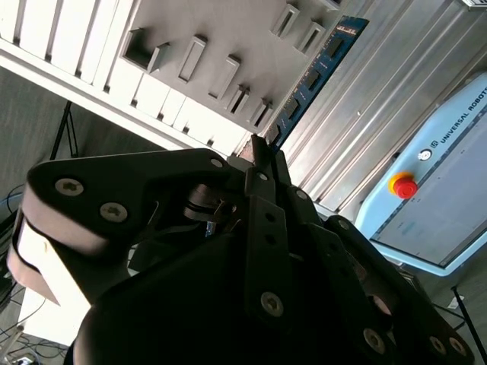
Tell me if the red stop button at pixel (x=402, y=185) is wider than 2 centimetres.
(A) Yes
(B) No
(A)
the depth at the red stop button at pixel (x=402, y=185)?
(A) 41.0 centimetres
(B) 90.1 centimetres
(A)
